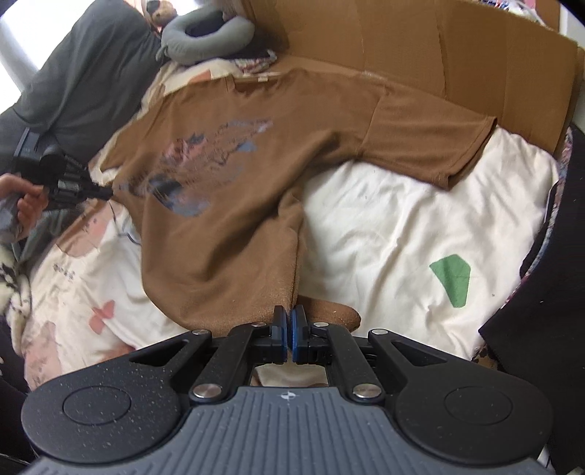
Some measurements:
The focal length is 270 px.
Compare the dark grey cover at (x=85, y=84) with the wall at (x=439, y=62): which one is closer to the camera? The wall.
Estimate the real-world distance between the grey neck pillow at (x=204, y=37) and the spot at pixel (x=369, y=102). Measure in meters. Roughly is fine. 0.51 meters.
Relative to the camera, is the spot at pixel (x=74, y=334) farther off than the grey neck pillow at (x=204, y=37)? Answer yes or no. No.
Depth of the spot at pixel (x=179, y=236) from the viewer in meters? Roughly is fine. 0.32 meters.
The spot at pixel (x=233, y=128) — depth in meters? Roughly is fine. 0.44 meters.
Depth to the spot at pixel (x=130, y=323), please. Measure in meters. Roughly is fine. 0.29 meters.
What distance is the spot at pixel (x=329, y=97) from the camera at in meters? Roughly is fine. 0.41 meters.
